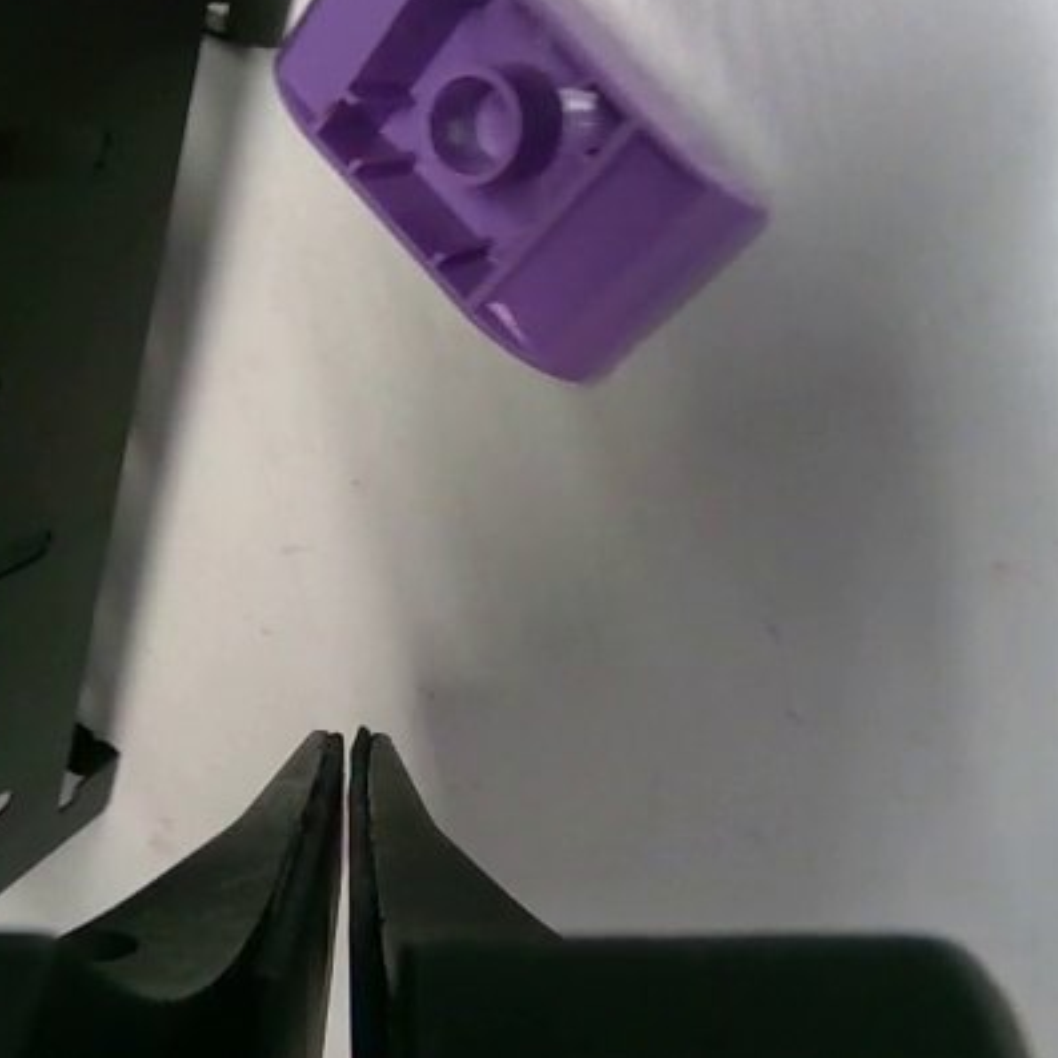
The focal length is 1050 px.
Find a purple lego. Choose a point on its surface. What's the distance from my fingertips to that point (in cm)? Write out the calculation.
Where the fingertips would meet: pixel (348, 755), depth ≈ 14.9 cm
Purple lego: pixel (483, 118), depth ≈ 12.9 cm
Ahead = object depth − fingertip depth = 12.9 − 14.9 = -2.0 cm
Right of the fingertips ≈ 1.8 cm
Down from the fingertips ≈ -8.1 cm
Distance = √(ahead² + right² + down²) = √((-2.0)² + 1.8² + (-8.1)²) = 8.5 cm
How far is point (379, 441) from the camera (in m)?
0.173
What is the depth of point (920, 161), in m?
0.122
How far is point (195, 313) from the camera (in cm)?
17.9
